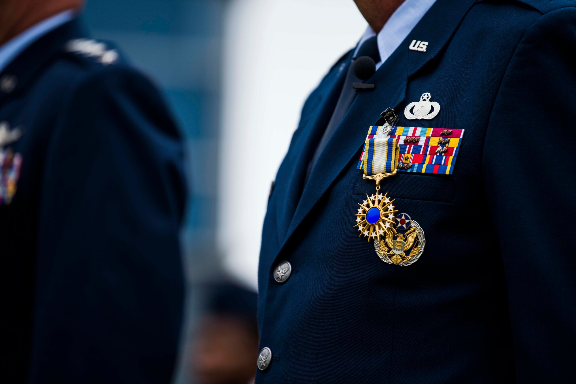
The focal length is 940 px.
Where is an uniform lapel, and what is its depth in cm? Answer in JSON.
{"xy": [306, 148], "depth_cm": 105.4}
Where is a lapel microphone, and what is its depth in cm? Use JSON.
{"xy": [364, 72], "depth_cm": 101.1}
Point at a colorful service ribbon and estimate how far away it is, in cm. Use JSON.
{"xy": [411, 150], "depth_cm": 92.3}
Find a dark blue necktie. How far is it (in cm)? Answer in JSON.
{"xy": [345, 98], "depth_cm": 104.1}
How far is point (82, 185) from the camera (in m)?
1.265
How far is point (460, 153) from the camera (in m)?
0.887
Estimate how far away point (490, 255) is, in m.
0.888
